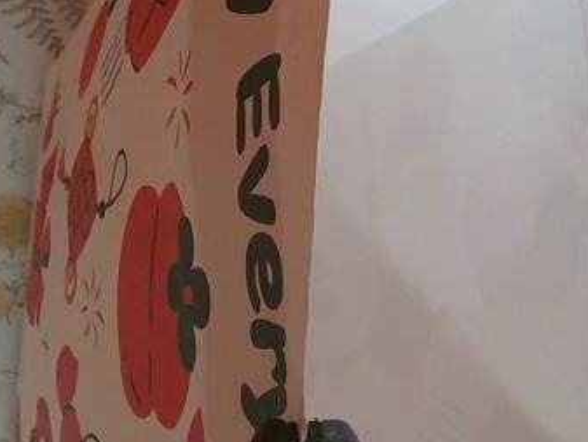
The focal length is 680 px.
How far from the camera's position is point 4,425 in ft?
1.065

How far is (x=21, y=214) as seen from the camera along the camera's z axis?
34.3 centimetres

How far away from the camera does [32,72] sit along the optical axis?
358 millimetres

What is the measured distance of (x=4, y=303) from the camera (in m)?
0.333

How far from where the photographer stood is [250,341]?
0.380 feet

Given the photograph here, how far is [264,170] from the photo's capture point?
0.379ft
